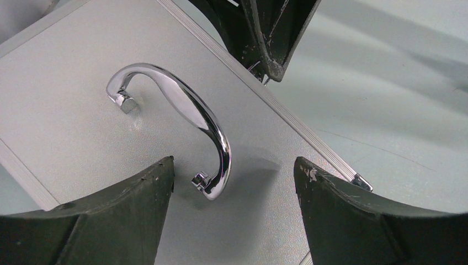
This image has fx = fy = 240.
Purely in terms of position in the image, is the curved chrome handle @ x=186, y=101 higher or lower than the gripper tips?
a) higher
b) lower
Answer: a
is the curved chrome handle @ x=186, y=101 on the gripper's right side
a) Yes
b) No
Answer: b
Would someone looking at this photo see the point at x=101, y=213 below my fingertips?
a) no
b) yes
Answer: b
